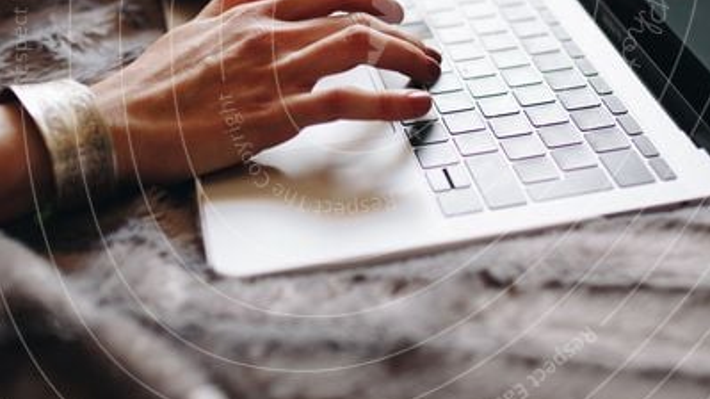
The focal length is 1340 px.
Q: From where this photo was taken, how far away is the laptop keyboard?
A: Somewhere near 58.6 cm.
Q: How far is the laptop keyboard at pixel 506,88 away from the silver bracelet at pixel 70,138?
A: I get 18.8 cm.
